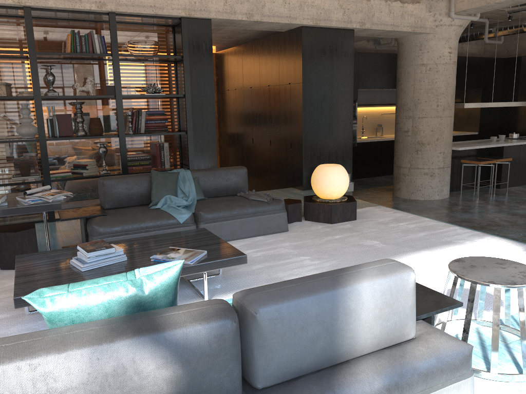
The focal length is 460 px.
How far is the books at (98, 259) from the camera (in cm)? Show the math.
Edge pixels: (69, 262), (122, 248)
Real span ≈ 38.7 cm
Span in pixels = √((122 - 69)² + (262 - 248)²) = 55 px
Distance from the camera = focal length · real span / span in pixels = 460 · 38.7 / 55 = 323.7 cm
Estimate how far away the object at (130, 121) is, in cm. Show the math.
Edge pixels: (130, 108), (130, 134)
Real span ≈ 35.4 cm
Span in pixels = 134 - 108 = 26 px
Distance from the camera = focal length · real span / span in pixels = 460 · 35.4 / 26 = 626.3 cm
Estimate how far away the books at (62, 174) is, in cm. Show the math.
Edge pixels: (50, 175), (71, 172)
Real span ≈ 27.8 cm
Span in pixels = √((71 - 50)² + (175 - 172)²) = 21 px
Distance from the camera = focal length · real span / span in pixels = 460 · 27.8 / 21 = 609.0 cm
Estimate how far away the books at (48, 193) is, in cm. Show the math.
Edge pixels: (27, 190), (71, 196)
Real span ≈ 41.2 cm
Span in pixels = √((71 - 27)² + (196 - 190)²) = 44 px
Distance from the camera = focal length · real span / span in pixels = 460 · 41.2 / 44 = 430.7 cm
